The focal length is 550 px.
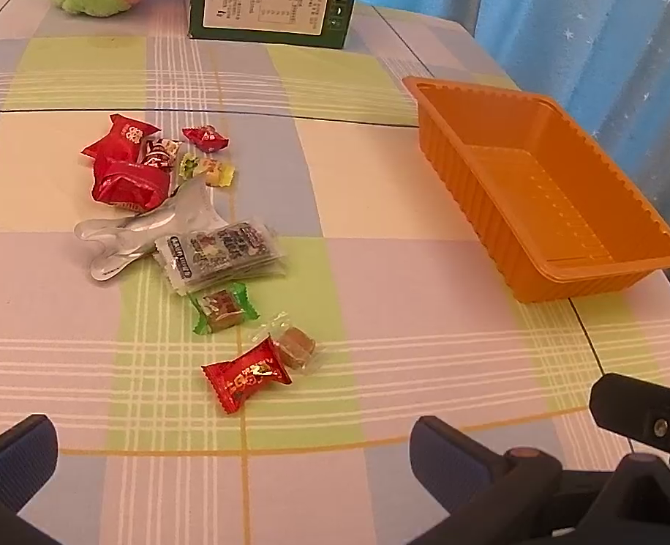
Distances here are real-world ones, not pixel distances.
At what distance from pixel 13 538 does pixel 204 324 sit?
275mm

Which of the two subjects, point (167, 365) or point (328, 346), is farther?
point (328, 346)

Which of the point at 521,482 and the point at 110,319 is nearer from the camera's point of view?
the point at 521,482

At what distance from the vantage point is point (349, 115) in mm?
562

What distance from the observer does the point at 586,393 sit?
1.256ft

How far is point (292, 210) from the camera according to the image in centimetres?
43.8

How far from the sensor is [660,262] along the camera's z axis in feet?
1.359

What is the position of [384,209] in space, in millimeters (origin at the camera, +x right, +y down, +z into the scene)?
(43, -54, 468)

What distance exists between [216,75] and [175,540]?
47.2 cm

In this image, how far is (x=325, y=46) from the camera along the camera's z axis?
0.669 metres

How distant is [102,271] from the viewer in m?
0.342

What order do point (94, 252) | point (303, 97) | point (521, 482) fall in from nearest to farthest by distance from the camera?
point (521, 482), point (94, 252), point (303, 97)

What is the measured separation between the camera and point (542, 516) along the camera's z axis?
85 mm

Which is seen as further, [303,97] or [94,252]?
[303,97]

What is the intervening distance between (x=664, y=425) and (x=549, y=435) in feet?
0.676

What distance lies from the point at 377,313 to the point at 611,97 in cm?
96.8

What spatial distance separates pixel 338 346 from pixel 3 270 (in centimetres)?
23.5

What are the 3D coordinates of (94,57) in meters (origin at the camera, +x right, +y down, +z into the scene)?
(-0.261, -0.246, 0.539)

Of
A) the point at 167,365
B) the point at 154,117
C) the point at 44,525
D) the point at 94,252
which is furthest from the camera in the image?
the point at 154,117

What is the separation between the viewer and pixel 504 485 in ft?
0.280

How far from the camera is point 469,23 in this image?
89.3 centimetres

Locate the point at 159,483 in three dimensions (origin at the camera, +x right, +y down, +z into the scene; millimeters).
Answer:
(-90, 112, 264)

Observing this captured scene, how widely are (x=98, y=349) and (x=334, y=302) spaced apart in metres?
0.163
